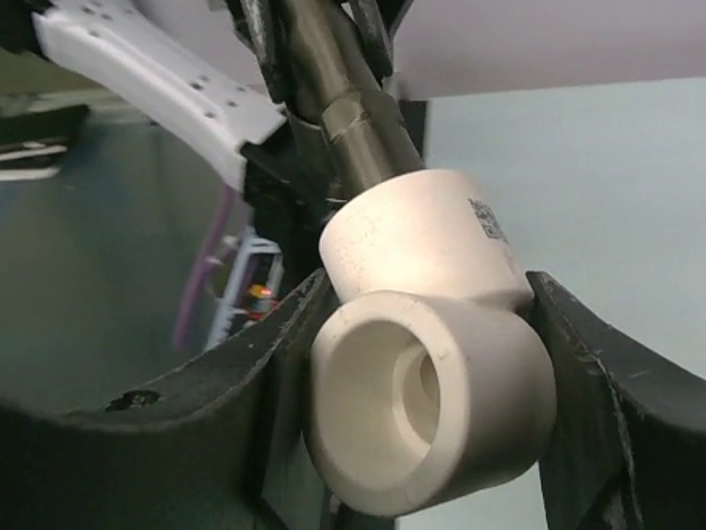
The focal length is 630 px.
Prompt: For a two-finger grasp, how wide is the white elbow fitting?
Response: 0.037 m

